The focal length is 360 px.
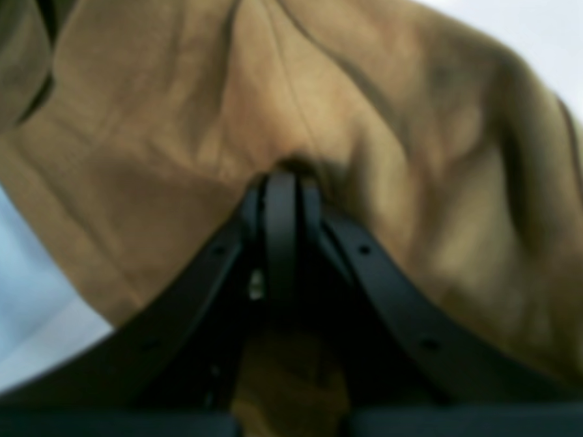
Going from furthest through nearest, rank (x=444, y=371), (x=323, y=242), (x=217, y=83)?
(x=217, y=83)
(x=323, y=242)
(x=444, y=371)

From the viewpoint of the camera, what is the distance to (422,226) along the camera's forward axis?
110 millimetres

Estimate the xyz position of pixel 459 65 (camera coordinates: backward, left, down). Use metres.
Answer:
(-0.108, -0.051, -0.047)

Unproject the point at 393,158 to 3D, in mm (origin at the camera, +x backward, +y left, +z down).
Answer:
(-111, -32, -19)

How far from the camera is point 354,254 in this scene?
81 millimetres

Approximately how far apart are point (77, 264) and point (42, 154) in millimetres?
44

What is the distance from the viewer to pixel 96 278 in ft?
0.433

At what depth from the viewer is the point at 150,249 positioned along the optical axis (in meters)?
0.130

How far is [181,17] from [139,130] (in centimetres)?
4.2

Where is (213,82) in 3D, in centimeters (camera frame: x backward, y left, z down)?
(-12.7, 2.8, -4.9)

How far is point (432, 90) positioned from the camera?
0.363 ft

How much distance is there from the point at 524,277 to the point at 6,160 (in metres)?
0.183

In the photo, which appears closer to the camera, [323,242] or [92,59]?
[323,242]

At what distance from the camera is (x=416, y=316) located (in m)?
0.065

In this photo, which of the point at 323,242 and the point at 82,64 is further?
the point at 82,64

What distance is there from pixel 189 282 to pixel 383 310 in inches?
1.54

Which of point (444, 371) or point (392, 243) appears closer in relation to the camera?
point (444, 371)

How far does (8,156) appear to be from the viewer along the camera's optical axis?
0.437 ft

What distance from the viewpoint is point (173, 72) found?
12.8 centimetres

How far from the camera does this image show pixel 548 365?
10.5 cm

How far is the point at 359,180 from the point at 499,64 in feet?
0.173

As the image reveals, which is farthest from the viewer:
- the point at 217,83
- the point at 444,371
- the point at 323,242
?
the point at 217,83
